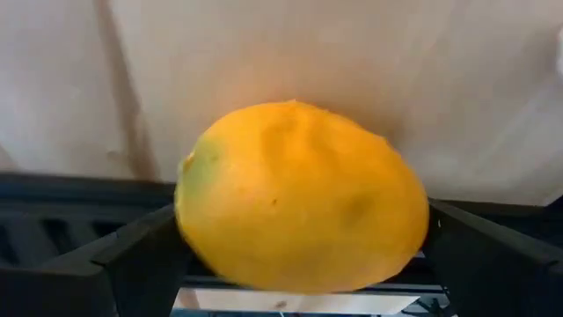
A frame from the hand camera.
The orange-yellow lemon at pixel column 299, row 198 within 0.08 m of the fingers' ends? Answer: Yes.
